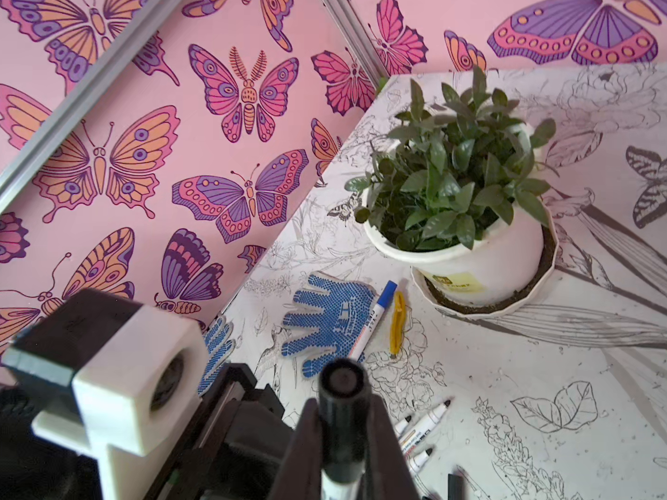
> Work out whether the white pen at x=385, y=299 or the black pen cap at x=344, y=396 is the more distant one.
The white pen.
